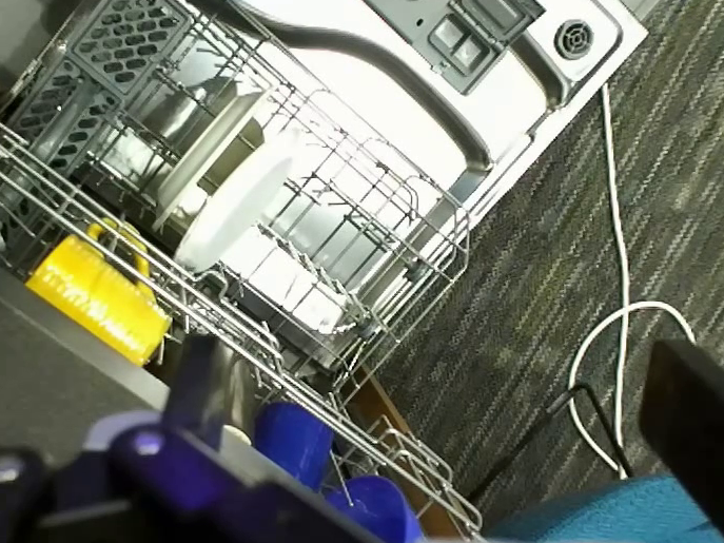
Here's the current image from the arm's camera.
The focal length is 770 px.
Query: Quick one: the spot at pixel (425, 81) or the spot at pixel (131, 302), which is farther out from the camera?
(A) the spot at pixel (131, 302)
(B) the spot at pixel (425, 81)
Result: (B) the spot at pixel (425, 81)
Query: Distance from camera: which is greater, the spot at pixel (591, 50) or the spot at pixel (250, 198)?
(A) the spot at pixel (591, 50)
(B) the spot at pixel (250, 198)
Result: (A) the spot at pixel (591, 50)
Query: Does the spot at pixel (488, 403) or the spot at pixel (57, 179) sit farther from the camera?
(A) the spot at pixel (488, 403)
(B) the spot at pixel (57, 179)
Result: (A) the spot at pixel (488, 403)
Query: How far is the spot at pixel (584, 403) from me, looking through this camera?
(A) 1.410 metres
(B) 0.706 metres
(C) 0.353 metres
(D) 2.817 metres
Result: (A) 1.410 metres
